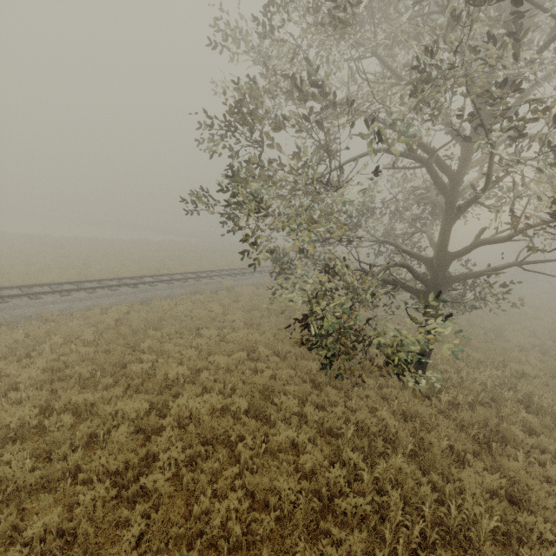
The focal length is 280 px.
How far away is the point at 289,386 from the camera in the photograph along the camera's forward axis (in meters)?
8.47

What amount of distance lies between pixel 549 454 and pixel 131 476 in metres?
9.34

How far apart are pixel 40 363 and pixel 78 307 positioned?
17.1 feet

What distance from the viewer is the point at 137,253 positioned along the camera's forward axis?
1181 inches

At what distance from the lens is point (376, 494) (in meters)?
5.16

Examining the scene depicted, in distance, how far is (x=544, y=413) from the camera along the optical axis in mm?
8453

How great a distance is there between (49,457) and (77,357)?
3.71 meters

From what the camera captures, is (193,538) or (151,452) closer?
(193,538)

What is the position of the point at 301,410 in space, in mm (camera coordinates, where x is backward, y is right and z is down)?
(-7617, 631, 3630)

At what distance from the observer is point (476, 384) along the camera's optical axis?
899cm

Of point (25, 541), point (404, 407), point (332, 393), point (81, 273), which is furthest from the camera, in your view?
point (81, 273)

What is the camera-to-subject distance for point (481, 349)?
12.7m

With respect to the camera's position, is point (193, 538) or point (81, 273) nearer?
point (193, 538)

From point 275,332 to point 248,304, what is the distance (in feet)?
11.8

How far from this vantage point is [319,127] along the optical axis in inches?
253

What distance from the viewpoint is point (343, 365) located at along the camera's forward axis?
671 centimetres

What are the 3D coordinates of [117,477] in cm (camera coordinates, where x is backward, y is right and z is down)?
(-495, -286, 355)

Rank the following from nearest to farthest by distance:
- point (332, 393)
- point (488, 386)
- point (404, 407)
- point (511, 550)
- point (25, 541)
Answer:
point (25, 541) → point (511, 550) → point (404, 407) → point (332, 393) → point (488, 386)

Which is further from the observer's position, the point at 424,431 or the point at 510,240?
the point at 510,240

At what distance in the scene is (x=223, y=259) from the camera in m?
32.0

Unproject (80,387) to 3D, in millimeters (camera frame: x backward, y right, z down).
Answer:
(-7773, -5526, 3049)
